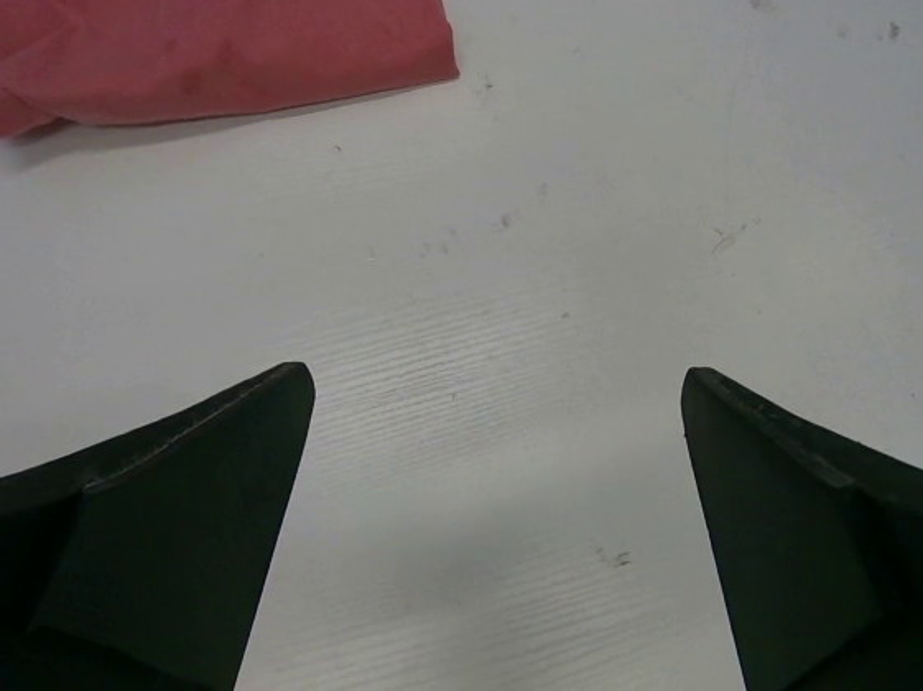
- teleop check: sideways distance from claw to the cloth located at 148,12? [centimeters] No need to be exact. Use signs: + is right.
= -19
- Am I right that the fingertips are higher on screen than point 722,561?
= yes
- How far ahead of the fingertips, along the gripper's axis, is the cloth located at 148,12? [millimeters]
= 246
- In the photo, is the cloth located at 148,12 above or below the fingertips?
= above
